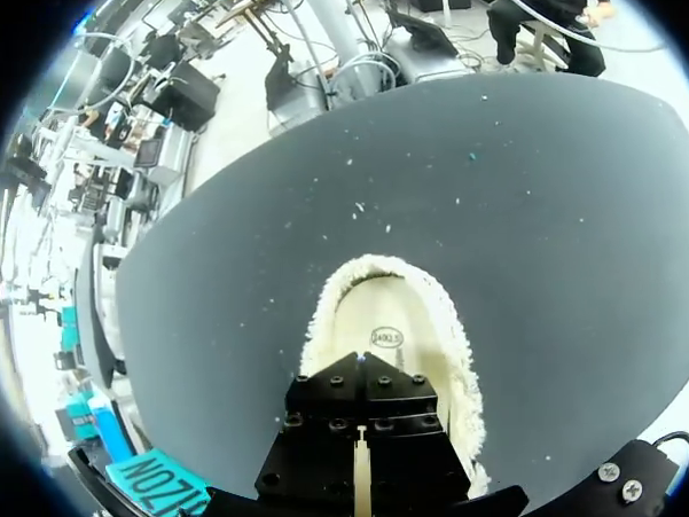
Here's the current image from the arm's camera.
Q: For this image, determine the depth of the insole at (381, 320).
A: I'd estimate 0.112 metres.
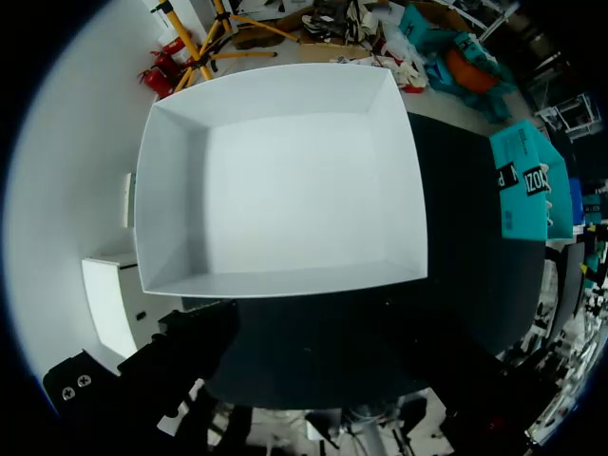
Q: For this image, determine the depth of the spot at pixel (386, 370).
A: I'd estimate 0.349 metres.
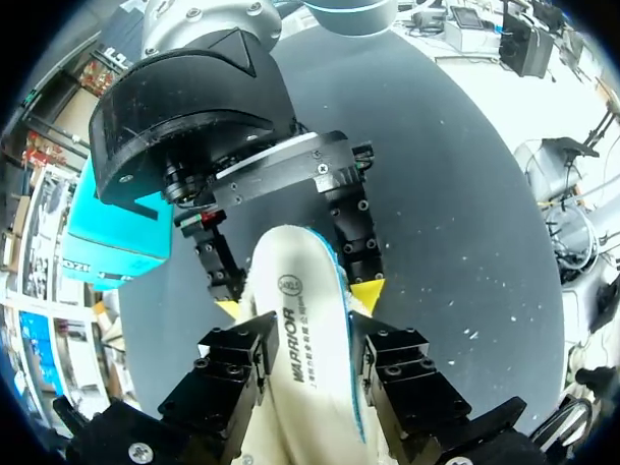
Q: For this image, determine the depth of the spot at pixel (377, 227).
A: I'd estimate 0.155 metres.
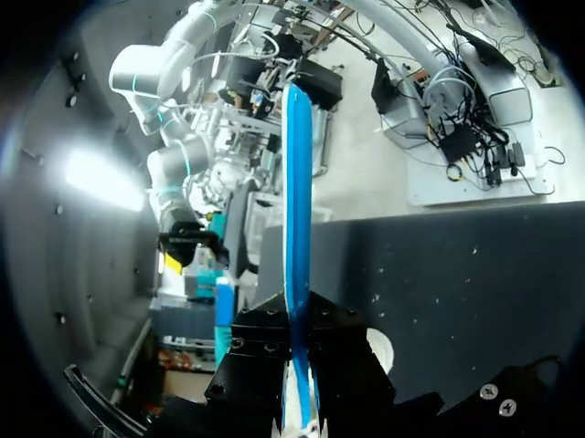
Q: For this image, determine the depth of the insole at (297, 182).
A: I'd estimate 0.072 metres.
